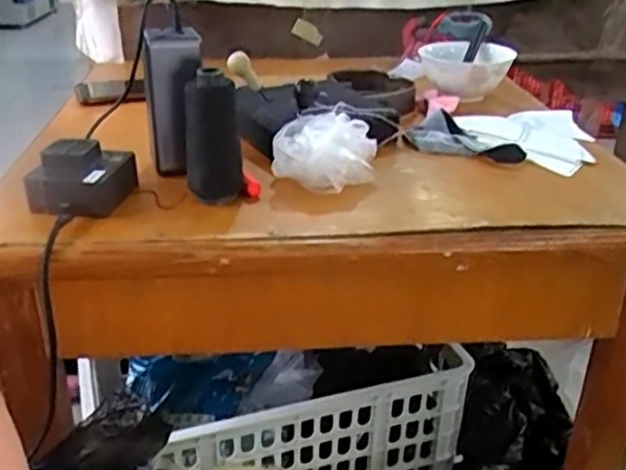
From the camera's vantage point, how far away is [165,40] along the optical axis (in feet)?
1.998

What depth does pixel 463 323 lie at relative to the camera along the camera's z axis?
1.932 ft

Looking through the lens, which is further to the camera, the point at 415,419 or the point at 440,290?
the point at 415,419

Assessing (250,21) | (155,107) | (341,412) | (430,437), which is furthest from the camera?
(250,21)

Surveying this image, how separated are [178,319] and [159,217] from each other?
0.088 metres

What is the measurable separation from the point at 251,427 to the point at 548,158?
0.446 meters

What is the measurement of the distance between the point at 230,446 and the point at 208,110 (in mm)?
443

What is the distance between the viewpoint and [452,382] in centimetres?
88.8

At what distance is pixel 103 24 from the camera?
105.6cm

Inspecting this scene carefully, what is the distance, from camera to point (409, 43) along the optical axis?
1.061m

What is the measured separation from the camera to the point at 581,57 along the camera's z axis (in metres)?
1.166

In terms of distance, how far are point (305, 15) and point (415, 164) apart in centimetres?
53.6

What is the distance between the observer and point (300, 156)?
605 millimetres

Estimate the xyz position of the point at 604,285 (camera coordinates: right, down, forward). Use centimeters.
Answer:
(24.0, 4.1, 56.6)

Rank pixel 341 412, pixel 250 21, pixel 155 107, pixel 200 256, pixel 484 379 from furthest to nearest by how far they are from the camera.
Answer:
pixel 250 21
pixel 484 379
pixel 341 412
pixel 155 107
pixel 200 256

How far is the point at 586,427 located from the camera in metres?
0.710

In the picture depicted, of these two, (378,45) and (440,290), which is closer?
(440,290)

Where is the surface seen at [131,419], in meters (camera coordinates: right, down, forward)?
(-0.162, 0.164, 0.608)

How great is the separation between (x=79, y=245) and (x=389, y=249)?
24.4cm

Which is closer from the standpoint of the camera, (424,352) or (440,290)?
(440,290)

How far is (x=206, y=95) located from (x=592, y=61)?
838 millimetres

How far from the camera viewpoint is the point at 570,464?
736mm

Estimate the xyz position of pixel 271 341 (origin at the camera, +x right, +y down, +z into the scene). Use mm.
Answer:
(-35, 91, 584)
